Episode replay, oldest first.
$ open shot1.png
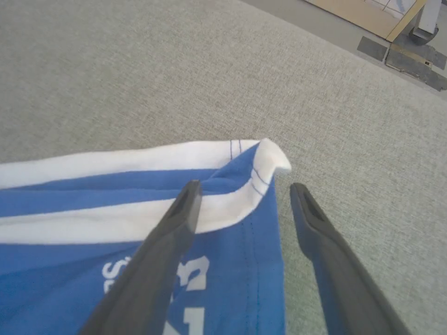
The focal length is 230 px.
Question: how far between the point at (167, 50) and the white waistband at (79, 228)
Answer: About 12.5 cm

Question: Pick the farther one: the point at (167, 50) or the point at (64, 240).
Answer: The point at (167, 50)

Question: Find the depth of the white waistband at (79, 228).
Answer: About 11.9 cm

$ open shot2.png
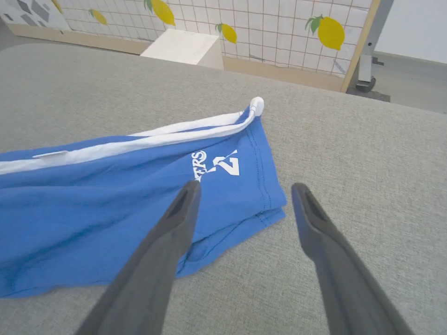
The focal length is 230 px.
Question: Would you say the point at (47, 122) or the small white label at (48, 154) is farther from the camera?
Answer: The point at (47, 122)

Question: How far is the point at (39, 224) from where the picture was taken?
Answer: About 18.7 cm

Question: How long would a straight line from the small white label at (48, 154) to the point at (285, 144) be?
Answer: About 24.1 cm

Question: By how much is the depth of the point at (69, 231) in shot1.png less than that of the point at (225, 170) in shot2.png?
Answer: 10.0 cm

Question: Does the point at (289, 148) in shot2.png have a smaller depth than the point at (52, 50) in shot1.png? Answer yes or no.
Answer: No

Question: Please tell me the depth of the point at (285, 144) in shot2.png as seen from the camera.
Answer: About 25.4 cm

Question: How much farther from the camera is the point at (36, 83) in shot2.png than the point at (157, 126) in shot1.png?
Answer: 22.7 cm

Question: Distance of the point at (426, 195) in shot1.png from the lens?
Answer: About 13.6 cm

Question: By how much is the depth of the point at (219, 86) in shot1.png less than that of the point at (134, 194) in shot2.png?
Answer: 5.0 cm

